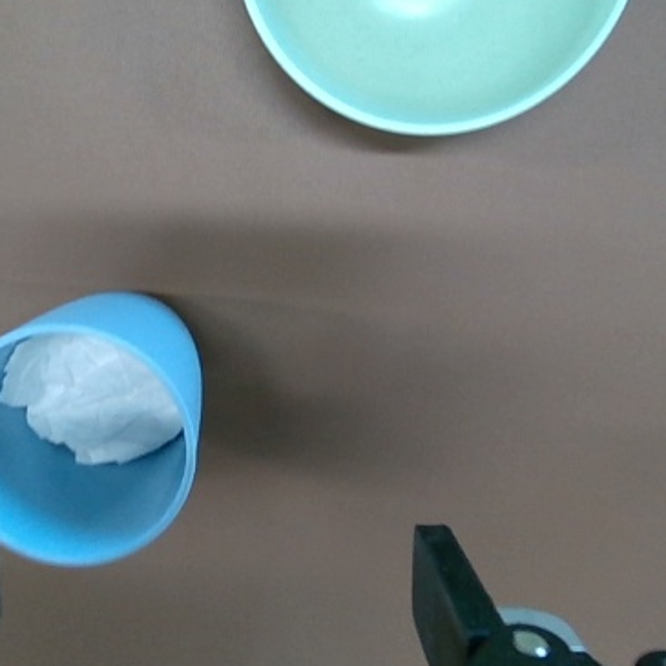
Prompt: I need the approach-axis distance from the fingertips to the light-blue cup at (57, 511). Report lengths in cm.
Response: Roughly 8.0 cm

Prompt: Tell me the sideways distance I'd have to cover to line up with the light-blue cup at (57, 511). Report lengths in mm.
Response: 58 mm left

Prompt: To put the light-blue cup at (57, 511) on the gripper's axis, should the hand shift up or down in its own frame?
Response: Down

